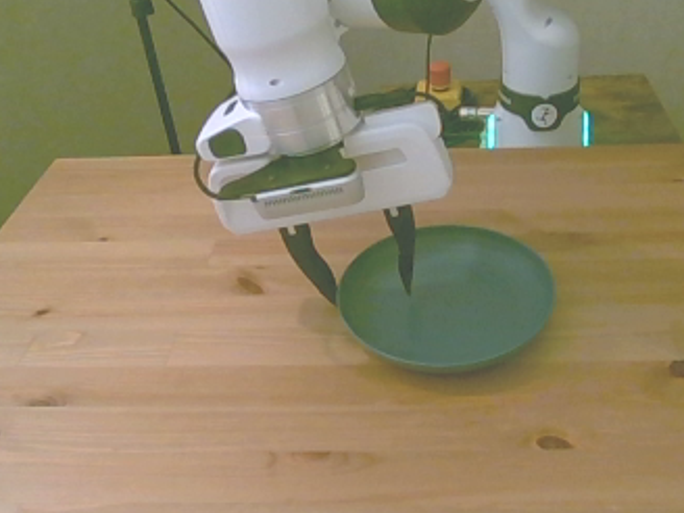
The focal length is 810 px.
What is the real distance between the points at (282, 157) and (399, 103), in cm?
10.4
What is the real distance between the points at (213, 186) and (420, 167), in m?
0.171
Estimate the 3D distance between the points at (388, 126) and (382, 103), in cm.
1.9
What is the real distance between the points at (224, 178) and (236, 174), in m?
0.011
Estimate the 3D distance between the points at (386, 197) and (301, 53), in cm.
14.3
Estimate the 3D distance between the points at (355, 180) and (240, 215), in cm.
10.7
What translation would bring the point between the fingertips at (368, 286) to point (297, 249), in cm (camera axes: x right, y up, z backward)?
-6.0, 3.6, 3.2
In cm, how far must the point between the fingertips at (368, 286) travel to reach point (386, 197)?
11.5
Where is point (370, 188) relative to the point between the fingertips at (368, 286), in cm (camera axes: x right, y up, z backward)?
0.7, 8.8, 8.2
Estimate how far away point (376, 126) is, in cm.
63.3
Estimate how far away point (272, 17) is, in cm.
56.4
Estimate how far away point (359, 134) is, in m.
0.638
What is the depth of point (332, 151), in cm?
64.0
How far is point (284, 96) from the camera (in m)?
0.599
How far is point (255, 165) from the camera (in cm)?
65.6
